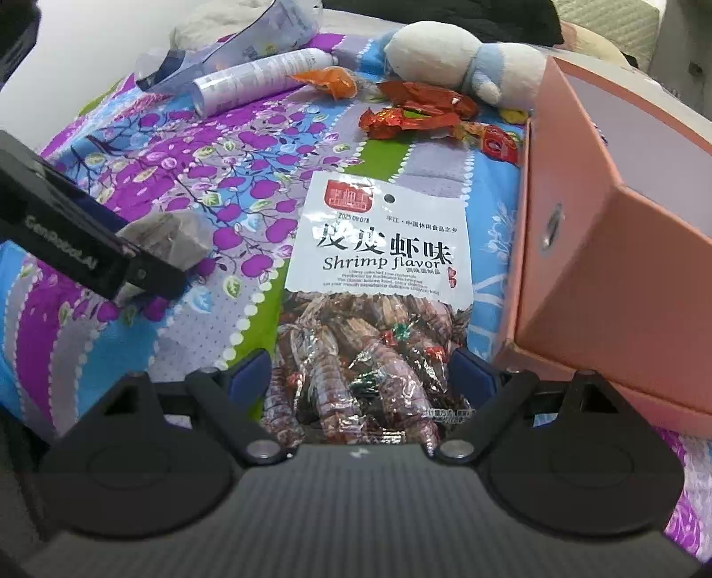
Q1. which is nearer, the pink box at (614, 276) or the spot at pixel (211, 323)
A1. The pink box at (614, 276).

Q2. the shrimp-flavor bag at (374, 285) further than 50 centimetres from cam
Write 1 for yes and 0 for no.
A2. 0

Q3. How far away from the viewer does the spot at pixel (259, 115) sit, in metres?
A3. 0.346 metres.

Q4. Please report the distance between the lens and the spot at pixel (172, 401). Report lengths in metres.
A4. 0.075 metres.

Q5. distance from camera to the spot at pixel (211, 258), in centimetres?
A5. 19.5 centimetres.

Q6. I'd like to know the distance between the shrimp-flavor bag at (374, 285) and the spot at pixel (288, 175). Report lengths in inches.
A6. 5.5 inches.

